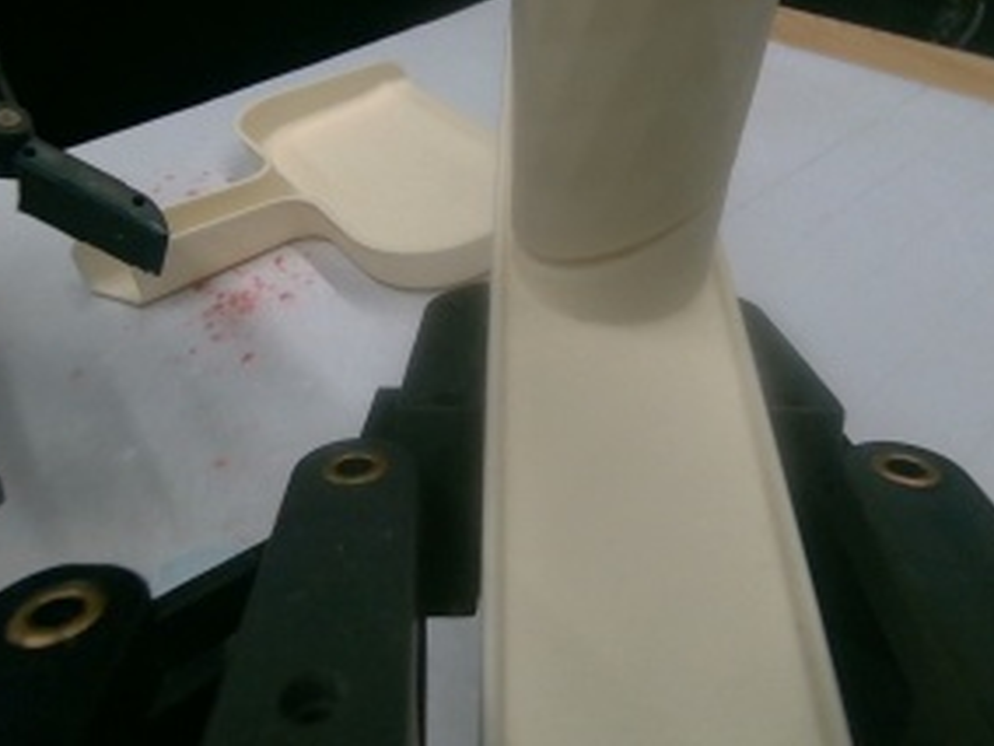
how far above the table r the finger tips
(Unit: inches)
3.6 inches
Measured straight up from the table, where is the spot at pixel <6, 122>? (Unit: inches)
3.7 inches
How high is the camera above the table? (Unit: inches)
6.7 inches
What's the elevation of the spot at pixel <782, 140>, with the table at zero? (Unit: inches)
0.0 inches
